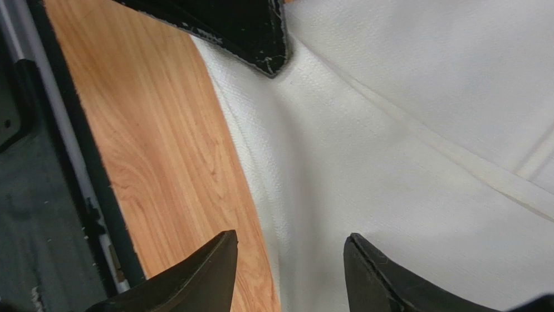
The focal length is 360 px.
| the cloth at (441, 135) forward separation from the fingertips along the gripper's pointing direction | 0.045 m |
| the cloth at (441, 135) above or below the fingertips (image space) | Above |
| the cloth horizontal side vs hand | Right |
